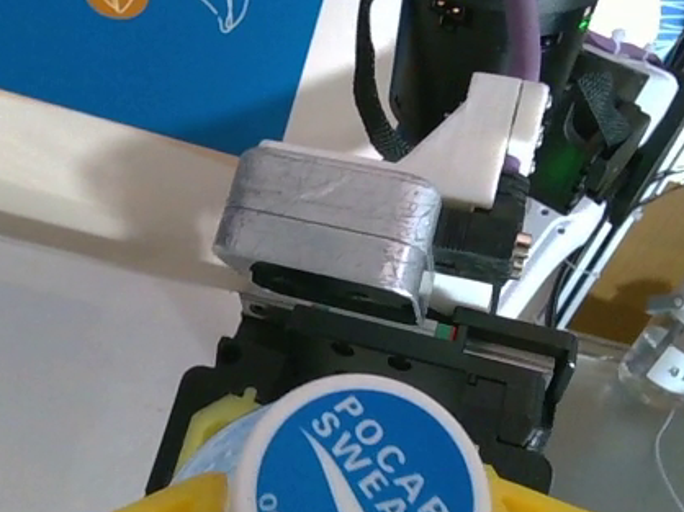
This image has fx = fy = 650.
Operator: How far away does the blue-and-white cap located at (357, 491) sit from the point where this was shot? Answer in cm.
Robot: 6.9 centimetres
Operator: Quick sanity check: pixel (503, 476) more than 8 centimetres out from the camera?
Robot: yep
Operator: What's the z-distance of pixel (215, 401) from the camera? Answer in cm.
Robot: 16.6 centimetres
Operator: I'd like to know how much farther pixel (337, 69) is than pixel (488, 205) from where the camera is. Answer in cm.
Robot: 52.4 centimetres
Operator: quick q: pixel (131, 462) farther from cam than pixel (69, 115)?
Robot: nope
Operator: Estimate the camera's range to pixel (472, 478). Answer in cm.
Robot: 7.1 centimetres
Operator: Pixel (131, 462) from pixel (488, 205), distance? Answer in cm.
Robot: 44.2 centimetres
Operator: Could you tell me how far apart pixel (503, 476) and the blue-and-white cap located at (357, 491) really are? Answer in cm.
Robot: 9.2 centimetres
